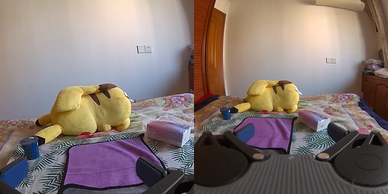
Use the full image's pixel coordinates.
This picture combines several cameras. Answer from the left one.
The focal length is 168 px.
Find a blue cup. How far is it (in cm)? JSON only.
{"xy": [30, 148], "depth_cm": 54.6}
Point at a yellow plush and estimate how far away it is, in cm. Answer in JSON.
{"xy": [93, 110], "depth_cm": 76.2}
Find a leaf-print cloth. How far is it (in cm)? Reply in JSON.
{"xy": [48, 173], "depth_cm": 47.1}
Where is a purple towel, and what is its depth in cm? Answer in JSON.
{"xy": [105, 162], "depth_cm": 49.4}
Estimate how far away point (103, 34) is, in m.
1.59
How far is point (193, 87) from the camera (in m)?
1.66
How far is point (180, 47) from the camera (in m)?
1.60
